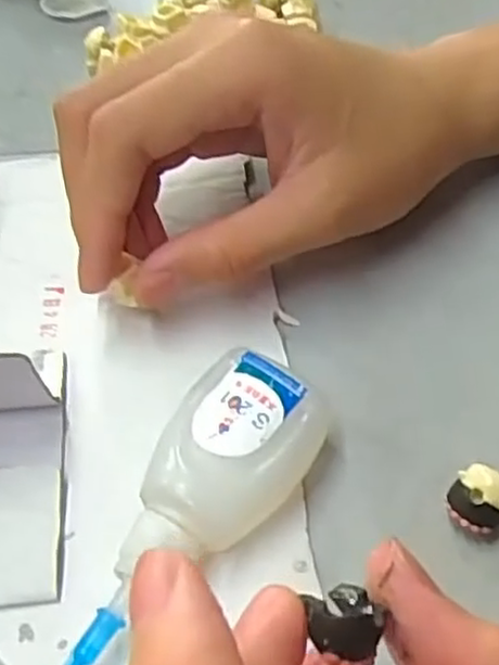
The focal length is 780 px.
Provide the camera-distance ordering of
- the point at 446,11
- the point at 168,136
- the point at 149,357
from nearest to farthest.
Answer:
the point at 168,136 → the point at 149,357 → the point at 446,11

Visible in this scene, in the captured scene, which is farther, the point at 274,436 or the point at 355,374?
the point at 355,374

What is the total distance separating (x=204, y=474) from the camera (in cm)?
18.4

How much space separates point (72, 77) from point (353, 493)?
0.714 ft

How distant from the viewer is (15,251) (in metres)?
0.267

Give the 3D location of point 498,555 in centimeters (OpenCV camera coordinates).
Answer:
(6.4, 5.8, 19.3)

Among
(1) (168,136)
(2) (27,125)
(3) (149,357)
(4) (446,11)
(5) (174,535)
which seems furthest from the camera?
(4) (446,11)

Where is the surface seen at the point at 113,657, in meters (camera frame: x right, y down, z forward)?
(-0.032, 0.076, 0.179)

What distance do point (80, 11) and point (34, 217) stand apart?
13.2cm

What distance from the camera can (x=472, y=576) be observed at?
0.191 m

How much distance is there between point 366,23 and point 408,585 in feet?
1.048

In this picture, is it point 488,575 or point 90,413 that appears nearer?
point 488,575

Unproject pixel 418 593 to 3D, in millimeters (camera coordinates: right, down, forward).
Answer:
(26, 41, 116)

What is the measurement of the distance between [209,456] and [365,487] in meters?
0.048

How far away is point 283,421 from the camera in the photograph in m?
0.197

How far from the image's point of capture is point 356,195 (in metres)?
0.226

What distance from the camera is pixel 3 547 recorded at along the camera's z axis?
7.65 inches

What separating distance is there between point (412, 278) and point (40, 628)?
0.155 m

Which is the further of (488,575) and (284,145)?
(284,145)

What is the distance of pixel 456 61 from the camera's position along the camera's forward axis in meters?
0.243

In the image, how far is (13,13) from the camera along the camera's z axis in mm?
369

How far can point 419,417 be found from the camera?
0.223m
